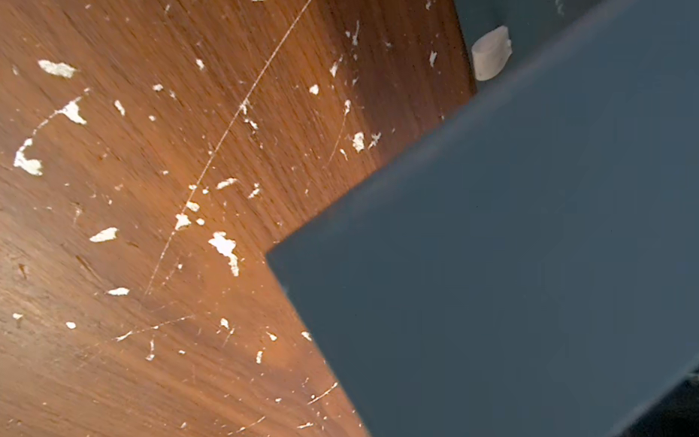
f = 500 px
Looking through the camera, the spot at pixel (245, 356) is about 12.3 in away.
Looking through the camera, the spot at pixel (578, 65) is about 3.4 in away.
Looking at the spot at pixel (271, 208) and the spot at pixel (216, 19), the camera sits closer to the spot at pixel (216, 19).
